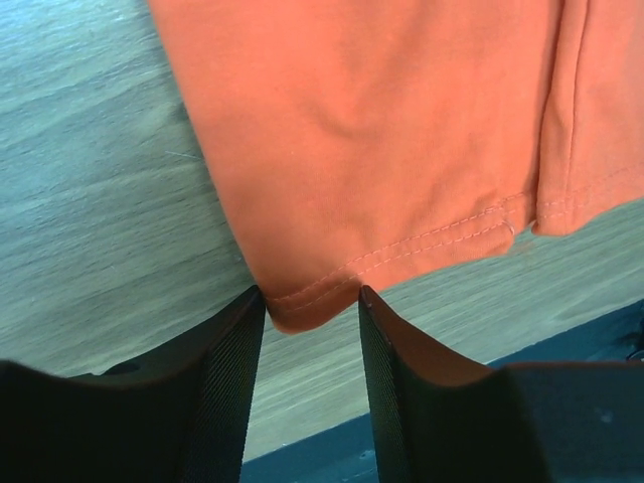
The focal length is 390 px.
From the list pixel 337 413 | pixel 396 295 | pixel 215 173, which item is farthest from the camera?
pixel 337 413

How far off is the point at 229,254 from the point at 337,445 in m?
0.158

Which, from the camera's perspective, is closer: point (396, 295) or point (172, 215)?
point (172, 215)

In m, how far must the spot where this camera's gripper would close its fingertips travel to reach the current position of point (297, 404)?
0.084

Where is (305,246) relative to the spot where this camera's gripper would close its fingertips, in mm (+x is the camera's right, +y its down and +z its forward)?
(-1, -17, -16)

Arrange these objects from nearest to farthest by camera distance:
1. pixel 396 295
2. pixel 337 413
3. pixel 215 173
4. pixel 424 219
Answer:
pixel 215 173
pixel 424 219
pixel 396 295
pixel 337 413

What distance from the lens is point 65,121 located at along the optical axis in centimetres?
10.3

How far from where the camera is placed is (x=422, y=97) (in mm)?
120

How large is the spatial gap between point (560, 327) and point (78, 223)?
252 mm

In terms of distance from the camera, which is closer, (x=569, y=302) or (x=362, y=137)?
(x=362, y=137)

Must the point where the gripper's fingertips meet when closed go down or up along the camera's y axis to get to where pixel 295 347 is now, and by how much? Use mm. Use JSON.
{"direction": "down", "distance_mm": 29}

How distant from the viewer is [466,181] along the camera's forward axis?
0.140 meters

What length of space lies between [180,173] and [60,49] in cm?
4.1

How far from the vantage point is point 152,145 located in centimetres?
11.2

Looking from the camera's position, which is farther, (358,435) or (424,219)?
(358,435)

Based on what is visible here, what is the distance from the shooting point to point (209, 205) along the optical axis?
127mm

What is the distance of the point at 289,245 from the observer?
131mm

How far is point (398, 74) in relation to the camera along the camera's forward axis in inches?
4.52

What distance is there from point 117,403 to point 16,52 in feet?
0.304

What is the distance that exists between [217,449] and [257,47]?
3.73 inches

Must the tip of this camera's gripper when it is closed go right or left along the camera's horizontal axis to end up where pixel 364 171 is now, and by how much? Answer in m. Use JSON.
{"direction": "right", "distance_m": 0.019}

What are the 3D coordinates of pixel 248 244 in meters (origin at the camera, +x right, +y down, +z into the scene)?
(-0.025, -0.001, 0.129)

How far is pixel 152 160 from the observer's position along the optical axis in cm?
11.5

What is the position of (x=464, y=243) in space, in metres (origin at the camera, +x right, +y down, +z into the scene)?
(0.053, -0.002, 0.150)

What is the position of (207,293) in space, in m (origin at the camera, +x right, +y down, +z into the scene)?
(-0.044, 0.017, 0.147)

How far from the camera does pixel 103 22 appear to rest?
93mm

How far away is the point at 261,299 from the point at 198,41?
0.079 meters
